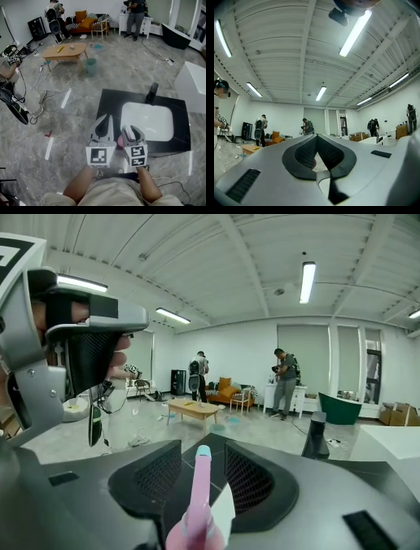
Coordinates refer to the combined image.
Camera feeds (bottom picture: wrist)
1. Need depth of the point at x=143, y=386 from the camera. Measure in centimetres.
The point at x=143, y=386 appears at a camera distance of 394.8 centimetres.
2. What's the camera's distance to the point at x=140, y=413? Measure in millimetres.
From the lens, the point at x=140, y=413 is about 2602 millimetres away.
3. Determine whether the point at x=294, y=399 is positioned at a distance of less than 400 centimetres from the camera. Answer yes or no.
yes
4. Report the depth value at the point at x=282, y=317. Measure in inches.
The range from the camera to the point at x=282, y=317 is 124.5 inches.
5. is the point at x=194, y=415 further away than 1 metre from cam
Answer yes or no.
yes
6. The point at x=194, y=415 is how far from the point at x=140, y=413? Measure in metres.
The actual distance between the point at x=140, y=413 and the point at x=194, y=415 is close to 1.502 metres.
